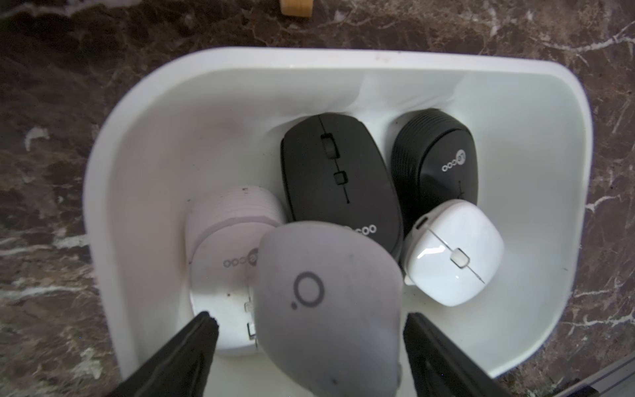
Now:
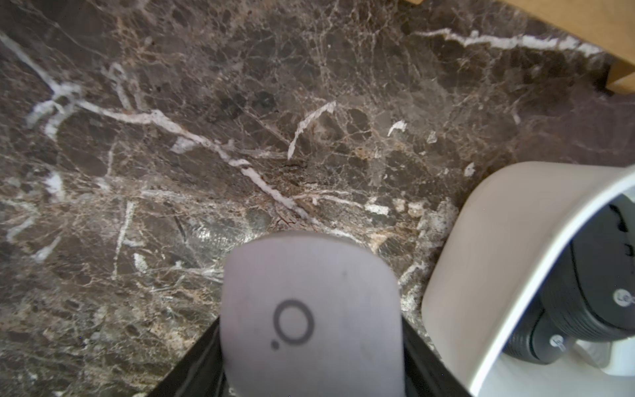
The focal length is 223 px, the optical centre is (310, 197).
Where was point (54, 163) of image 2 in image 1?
out of view
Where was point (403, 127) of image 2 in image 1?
[44, 134]
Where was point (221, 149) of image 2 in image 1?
out of view
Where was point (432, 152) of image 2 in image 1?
hidden
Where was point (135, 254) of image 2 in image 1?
out of view
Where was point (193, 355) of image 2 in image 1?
on the gripper
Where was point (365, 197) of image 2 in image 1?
[46, 233]
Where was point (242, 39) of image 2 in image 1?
out of view
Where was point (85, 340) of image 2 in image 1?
out of view
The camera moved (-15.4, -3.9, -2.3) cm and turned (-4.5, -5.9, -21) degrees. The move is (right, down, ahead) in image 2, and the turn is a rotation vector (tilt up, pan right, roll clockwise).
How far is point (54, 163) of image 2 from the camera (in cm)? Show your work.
In image 1: out of view, so can't triangulate
Depth by eye ≈ 12.1 cm
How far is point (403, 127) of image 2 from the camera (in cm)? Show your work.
In image 1: (44, 134)
Lens distortion: small
Corrected for the turn = (44, 134) rotated by (4.5, 5.9, 21) degrees = (123, 40)
Shift in x = 123 − 403 = -280 px
Pixels from centre = 123 − 310 = -187 px
Depth = (focal length × move right − pixels from centre × move ahead) / shift = (223 × (-15.4) − (-187) × (-2.3)) / (-280) = (-3434.2 − 430.1) / (-280) = -3864.3 / (-280) = 13.8 cm
